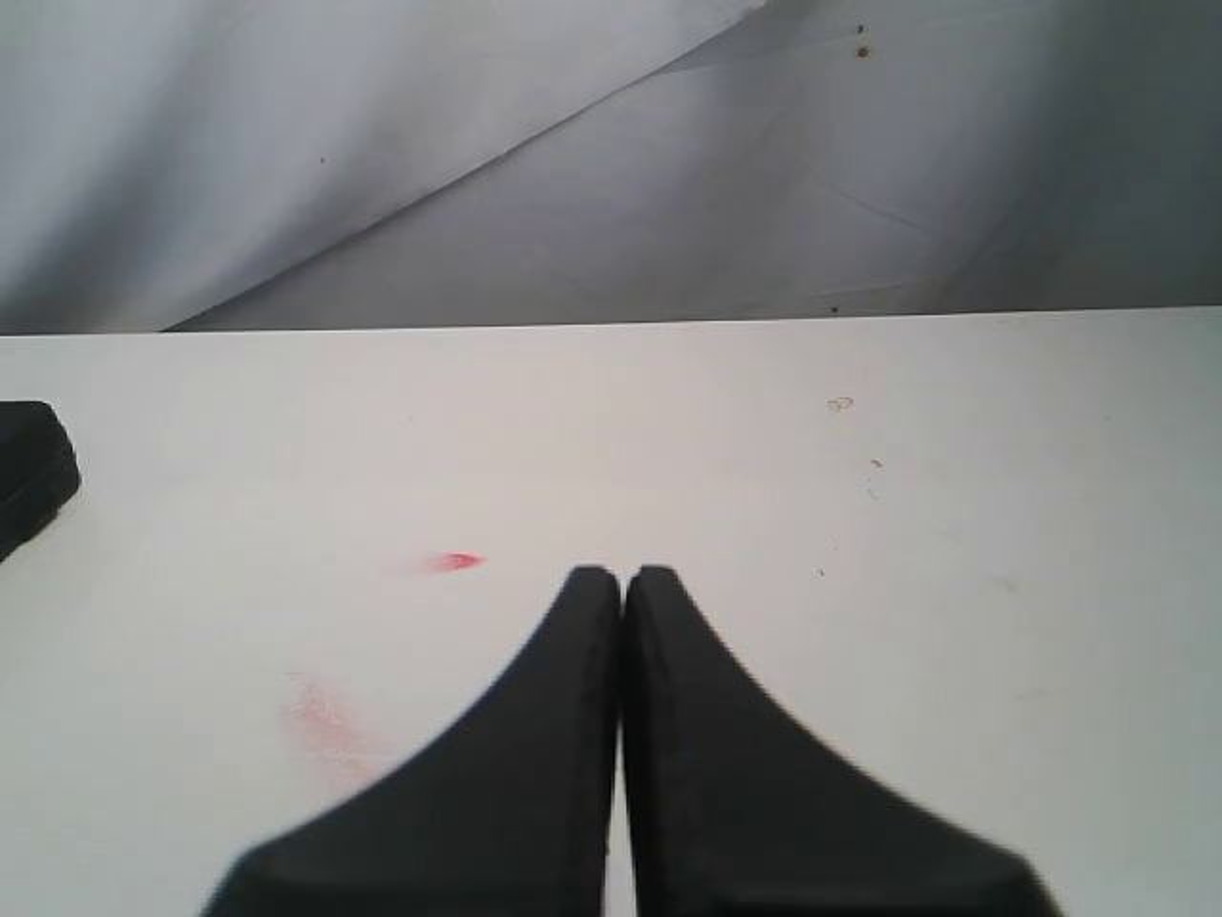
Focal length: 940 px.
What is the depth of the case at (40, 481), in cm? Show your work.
True size ≈ 6.9 cm
Endpoints: (40, 402), (40, 532)
Size in pixels = 532 - 402 = 130 px
Depth = focal length · true size / size in pixels = 940 · 6.9 / 130 = 49.9 cm
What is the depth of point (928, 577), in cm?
42.1
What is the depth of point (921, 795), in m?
0.323
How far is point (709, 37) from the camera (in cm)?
88.6
